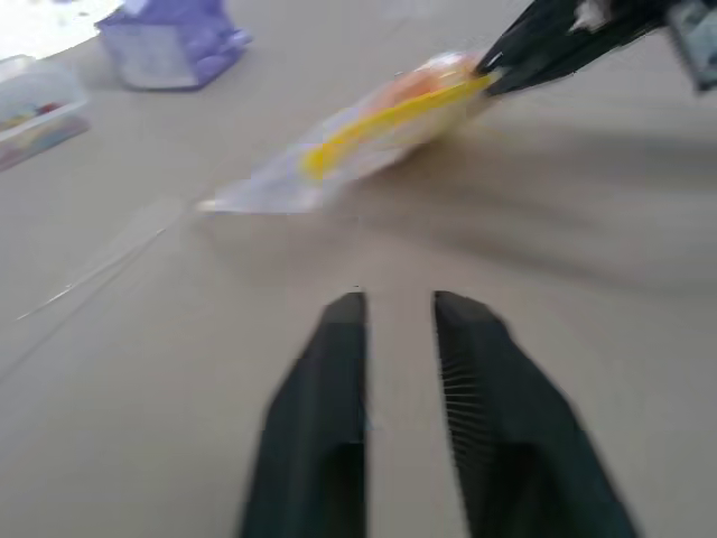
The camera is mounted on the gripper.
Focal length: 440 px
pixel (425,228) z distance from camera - 23.4 centimetres
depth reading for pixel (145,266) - 24.2 centimetres
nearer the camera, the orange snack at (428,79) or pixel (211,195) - the orange snack at (428,79)
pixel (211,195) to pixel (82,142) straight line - 16.5 centimetres
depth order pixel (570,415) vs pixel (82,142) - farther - pixel (82,142)
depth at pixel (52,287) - 23.8 centimetres
